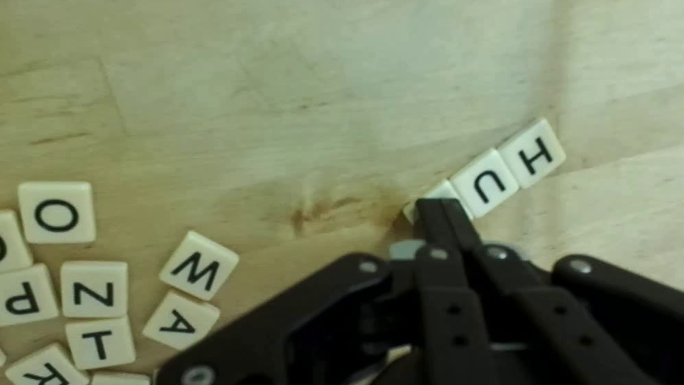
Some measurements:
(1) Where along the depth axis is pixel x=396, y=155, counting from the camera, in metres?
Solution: roughly 0.164 metres
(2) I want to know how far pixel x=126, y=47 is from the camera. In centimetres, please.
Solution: roughly 13.6 centimetres
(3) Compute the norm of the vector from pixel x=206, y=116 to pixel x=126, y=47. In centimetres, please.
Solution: roughly 2.7 centimetres
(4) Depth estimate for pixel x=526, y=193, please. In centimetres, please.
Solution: roughly 17.9 centimetres
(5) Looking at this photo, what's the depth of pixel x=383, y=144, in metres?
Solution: roughly 0.162 metres
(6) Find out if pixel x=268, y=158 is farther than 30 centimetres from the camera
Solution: no
